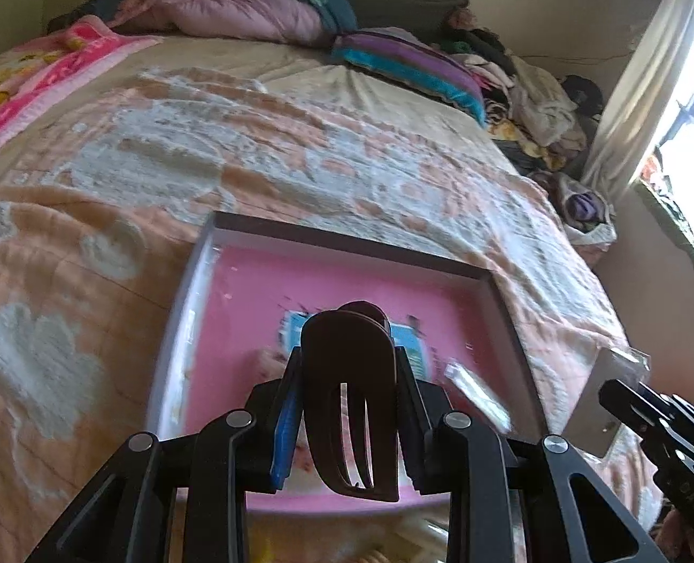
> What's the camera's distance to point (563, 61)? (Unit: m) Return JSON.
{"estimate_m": 1.482}
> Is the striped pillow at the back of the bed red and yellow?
No, it's purple and blue.
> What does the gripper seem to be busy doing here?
It seems to be moving a dark brown slotted item into or out of a shallow box.
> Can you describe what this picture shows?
A black gripper holds a dark brown slotted object over a shallow pink-lined box on a bed with a patterned cover, with pillows and a pile of clothes behind and a curtained window to the right.
